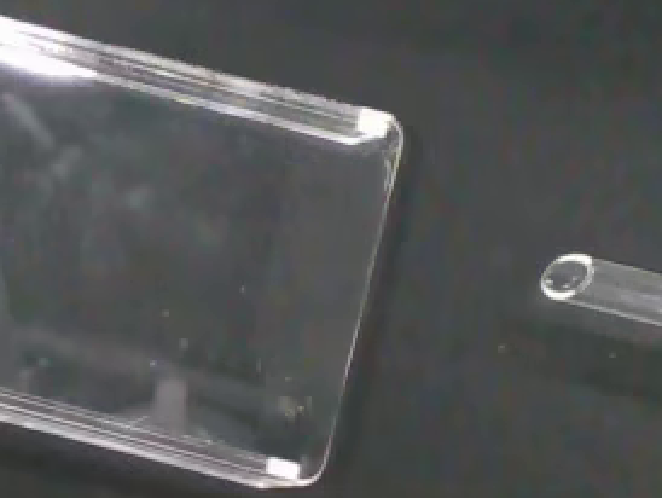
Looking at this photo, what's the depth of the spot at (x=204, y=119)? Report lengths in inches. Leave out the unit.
14.1
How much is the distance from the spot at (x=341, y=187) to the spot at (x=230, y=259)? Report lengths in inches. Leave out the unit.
1.3
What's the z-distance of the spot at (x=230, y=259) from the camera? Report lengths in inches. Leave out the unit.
13.5
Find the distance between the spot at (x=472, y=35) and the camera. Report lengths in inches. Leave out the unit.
15.0
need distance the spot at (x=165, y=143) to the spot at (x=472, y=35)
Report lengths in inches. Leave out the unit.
3.3
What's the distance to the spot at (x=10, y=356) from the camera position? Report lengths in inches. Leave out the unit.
12.8
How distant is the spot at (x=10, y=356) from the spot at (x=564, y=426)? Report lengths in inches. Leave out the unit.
5.0
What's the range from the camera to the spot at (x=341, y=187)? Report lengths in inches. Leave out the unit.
14.0
